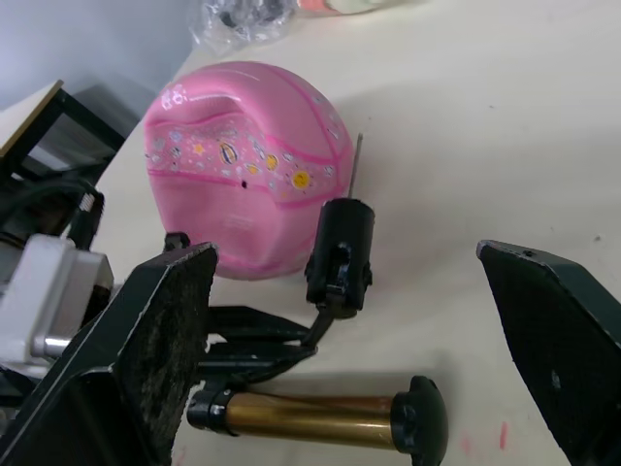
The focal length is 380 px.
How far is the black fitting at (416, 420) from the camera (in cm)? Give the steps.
Physical size ≈ 2.8 cm
Edges: (390, 420), (446, 420)
Apparent size = 446 − 390 = 56 px
Depth = focal length × physical size / apparent size = 380 × 2.8 / 56 = 19.0 cm
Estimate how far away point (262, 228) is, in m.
0.271
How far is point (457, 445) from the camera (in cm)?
20.1
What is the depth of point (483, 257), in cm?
9.9
